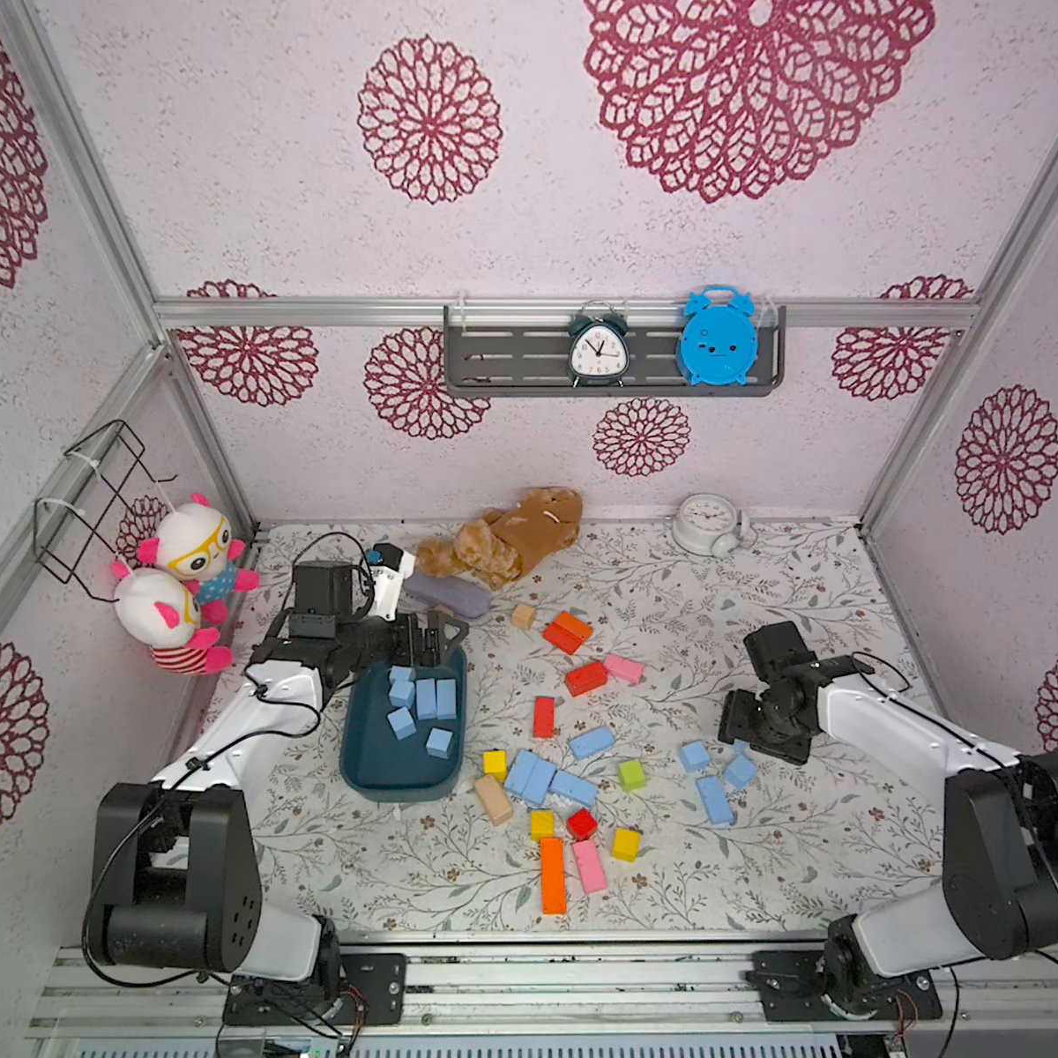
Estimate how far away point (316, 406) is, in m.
1.08
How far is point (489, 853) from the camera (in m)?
0.86
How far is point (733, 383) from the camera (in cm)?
91.9
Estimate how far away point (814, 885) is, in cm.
83.2
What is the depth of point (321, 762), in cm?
94.0
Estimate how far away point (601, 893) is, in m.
0.82
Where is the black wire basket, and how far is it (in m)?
(93, 487), 0.801 m
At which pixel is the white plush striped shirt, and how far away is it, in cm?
(155, 610), 84.3 cm
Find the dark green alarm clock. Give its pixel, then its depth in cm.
(608, 359), 91.8 cm
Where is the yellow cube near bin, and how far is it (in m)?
(495, 762), 0.918 m
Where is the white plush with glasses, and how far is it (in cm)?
(196, 541), 94.5 cm
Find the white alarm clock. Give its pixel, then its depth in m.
(707, 523), 1.199 m
